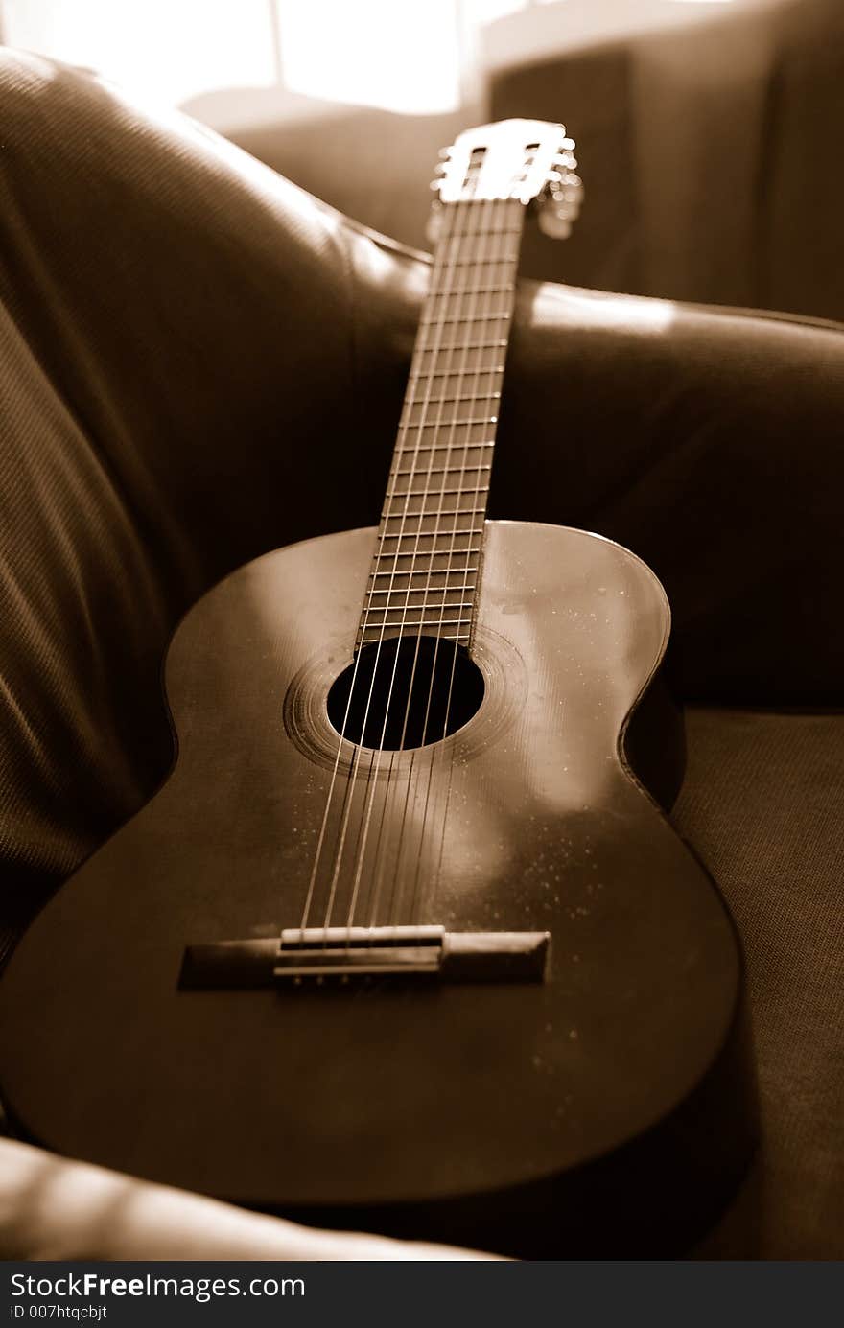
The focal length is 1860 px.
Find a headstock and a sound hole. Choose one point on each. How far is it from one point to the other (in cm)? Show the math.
Headstock: pixel (513, 172), depth ≈ 135.8 cm
Sound hole: pixel (406, 693), depth ≈ 108.9 cm
Difference across the image ≈ 38.5 cm
Depth difference = 135.8 - 108.9 = 26.9 cm
Distance = sqrt(difference across the image^2 + depth difference^2) = sqrt(38.5^2 + 26.9^2) = 47.0 cm
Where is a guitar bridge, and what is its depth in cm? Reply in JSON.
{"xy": [365, 958], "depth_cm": 92.6}
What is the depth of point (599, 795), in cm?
98.2
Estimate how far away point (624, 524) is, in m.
1.252
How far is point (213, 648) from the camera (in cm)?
112.2
